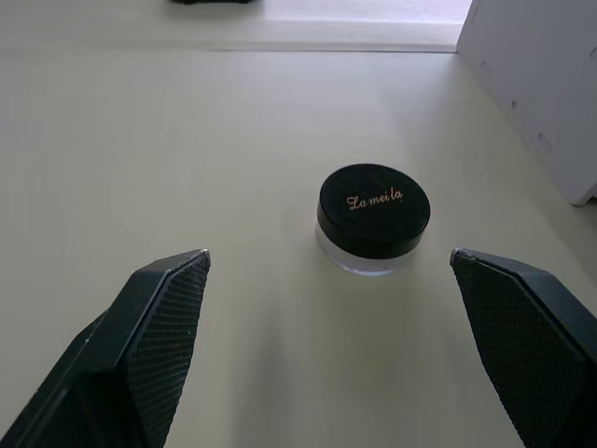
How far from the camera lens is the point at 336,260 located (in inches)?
6.74

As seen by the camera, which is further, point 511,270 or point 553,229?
point 553,229

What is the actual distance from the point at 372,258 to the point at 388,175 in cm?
4.2

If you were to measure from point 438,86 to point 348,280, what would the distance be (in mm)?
197

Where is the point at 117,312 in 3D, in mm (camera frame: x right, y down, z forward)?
(-32, 16, 64)

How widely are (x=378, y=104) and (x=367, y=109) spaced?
0.01 meters

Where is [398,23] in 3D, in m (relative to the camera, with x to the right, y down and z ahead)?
(0.097, -0.192, 0.351)

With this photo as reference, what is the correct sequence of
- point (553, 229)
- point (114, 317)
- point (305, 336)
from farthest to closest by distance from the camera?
point (553, 229) > point (305, 336) > point (114, 317)

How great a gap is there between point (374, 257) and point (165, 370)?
0.11 m

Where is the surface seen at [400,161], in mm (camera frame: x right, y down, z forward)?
(62, -36, 220)

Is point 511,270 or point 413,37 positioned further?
point 413,37

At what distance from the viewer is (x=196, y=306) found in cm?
8.9

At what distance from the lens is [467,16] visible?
297 millimetres

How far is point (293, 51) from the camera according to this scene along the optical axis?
12.11 inches

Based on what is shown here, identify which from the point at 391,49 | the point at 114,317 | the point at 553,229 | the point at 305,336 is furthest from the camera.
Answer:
the point at 391,49

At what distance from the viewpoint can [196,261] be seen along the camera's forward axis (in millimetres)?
89

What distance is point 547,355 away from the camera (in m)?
0.06

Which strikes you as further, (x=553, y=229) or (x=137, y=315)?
(x=553, y=229)

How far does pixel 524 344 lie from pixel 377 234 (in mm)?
88

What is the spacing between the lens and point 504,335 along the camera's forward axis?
0.249 feet

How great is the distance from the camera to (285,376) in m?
0.14

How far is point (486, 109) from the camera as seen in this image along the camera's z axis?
0.870ft
